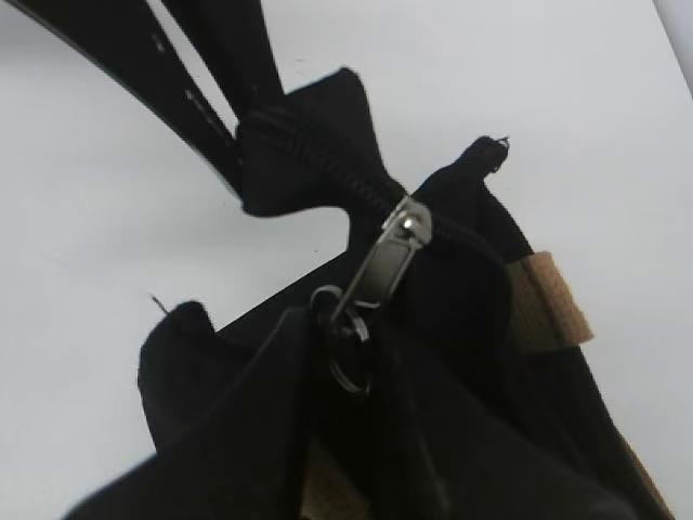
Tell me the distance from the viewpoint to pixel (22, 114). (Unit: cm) 32.5
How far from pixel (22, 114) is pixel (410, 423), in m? 0.340
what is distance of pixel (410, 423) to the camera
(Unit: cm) 7.7
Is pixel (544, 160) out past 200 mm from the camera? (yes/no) yes
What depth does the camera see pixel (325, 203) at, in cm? 10.4
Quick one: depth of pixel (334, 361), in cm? 11.3
